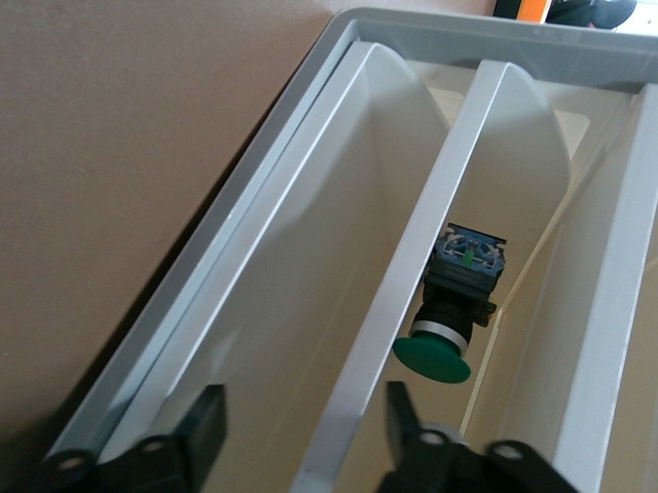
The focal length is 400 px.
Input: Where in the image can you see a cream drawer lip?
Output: (411, 267)
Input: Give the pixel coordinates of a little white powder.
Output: No little white powder in this image
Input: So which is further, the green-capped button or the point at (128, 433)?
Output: The green-capped button
